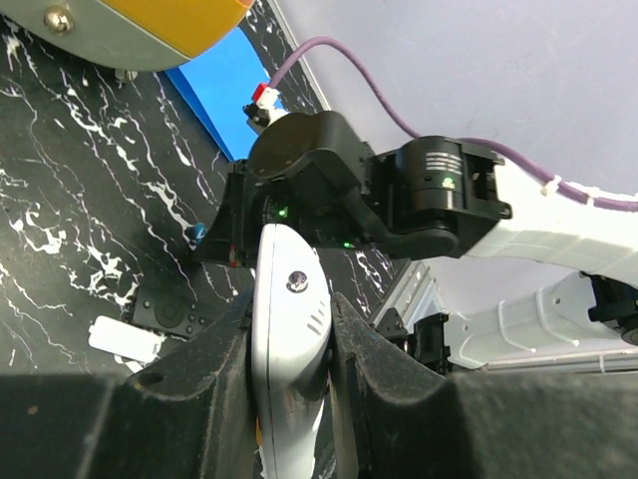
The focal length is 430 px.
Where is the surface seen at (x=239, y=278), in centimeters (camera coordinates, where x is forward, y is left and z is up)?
(50.7, 9.4, -4.6)

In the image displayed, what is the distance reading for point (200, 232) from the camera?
477 mm

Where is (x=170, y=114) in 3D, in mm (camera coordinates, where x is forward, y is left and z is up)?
(494, 172, 145)

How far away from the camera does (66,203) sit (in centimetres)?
37.3

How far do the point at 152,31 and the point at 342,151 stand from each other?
0.23 metres

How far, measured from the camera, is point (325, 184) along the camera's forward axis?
0.29m

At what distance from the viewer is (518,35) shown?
25.37 inches

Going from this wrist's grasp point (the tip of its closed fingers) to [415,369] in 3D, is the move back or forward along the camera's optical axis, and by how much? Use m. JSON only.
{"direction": "back", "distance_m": 0.070}

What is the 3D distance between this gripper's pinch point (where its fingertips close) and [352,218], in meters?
0.17

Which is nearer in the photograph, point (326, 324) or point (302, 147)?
point (326, 324)

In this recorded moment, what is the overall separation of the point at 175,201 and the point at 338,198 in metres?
0.24

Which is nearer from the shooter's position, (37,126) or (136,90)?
(37,126)

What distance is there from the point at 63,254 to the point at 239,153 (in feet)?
0.85

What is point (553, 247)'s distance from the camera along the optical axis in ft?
1.06

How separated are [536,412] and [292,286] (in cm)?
8.0

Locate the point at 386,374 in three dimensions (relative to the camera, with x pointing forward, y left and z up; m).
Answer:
(0.076, -0.012, -0.024)

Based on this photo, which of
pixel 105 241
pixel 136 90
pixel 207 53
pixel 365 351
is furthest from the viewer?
pixel 207 53

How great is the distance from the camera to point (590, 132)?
2.152 feet

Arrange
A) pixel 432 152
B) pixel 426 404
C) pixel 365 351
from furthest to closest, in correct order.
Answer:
pixel 432 152 > pixel 365 351 > pixel 426 404

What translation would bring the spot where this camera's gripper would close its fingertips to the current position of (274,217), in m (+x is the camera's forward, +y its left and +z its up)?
(0.211, 0.029, 0.038)

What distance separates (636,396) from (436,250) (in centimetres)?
28.0

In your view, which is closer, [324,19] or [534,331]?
[534,331]

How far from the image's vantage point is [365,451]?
0.07m

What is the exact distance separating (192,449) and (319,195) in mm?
251

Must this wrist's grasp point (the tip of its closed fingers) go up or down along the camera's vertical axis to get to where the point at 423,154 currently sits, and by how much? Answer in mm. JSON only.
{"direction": "up", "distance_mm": 79}

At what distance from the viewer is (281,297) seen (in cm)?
10.6

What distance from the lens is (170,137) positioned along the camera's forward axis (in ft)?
1.59
